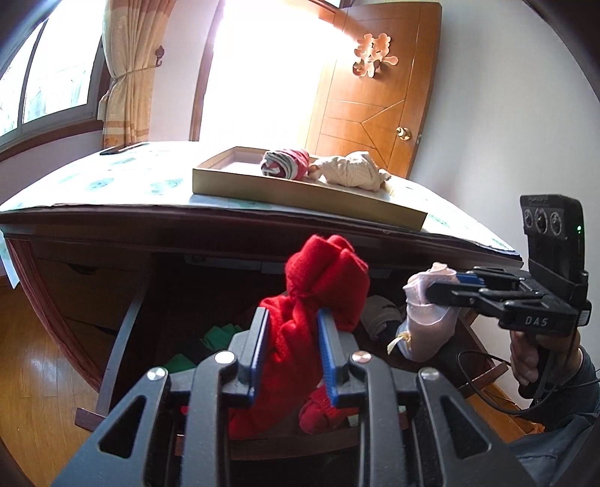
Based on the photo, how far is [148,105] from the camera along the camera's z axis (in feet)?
2.459

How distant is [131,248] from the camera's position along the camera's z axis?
0.676ft

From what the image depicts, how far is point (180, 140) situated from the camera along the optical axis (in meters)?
0.997

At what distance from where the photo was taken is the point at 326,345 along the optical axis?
3.29 inches

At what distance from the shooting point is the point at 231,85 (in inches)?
39.78

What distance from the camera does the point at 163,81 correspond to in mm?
734

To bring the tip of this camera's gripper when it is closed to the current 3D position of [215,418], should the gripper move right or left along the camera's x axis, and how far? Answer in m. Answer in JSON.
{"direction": "left", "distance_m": 0.021}

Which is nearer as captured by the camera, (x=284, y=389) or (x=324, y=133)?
(x=284, y=389)

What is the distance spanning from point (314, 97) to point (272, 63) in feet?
1.275

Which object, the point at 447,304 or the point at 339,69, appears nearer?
the point at 447,304

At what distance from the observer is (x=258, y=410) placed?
0.099 metres

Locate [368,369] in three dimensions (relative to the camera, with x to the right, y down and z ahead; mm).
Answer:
(26, 38, 69)

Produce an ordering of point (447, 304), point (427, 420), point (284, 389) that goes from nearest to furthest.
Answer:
1. point (427, 420)
2. point (284, 389)
3. point (447, 304)

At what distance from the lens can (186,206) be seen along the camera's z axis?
0.203 metres

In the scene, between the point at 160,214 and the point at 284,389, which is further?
the point at 160,214

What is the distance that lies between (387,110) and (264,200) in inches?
41.40

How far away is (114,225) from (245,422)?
0.221 m

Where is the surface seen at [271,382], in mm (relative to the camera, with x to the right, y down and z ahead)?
(-11, 62, 100)

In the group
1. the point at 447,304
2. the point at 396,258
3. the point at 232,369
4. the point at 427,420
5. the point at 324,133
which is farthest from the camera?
the point at 324,133

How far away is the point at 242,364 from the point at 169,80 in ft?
4.198

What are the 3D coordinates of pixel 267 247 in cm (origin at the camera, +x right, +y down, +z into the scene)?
(-2.7, -1.0, 23.1)

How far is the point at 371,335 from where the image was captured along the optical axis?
0.335m

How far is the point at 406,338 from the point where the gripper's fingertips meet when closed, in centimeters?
12.9

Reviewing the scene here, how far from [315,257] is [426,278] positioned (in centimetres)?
13.2

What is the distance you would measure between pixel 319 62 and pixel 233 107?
74.2 centimetres

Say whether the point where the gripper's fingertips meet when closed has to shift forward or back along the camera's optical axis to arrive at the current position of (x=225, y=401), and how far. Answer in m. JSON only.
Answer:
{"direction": "back", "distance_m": 0.068}

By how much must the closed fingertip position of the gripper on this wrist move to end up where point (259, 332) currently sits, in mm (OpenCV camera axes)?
(-14, -3, -38)
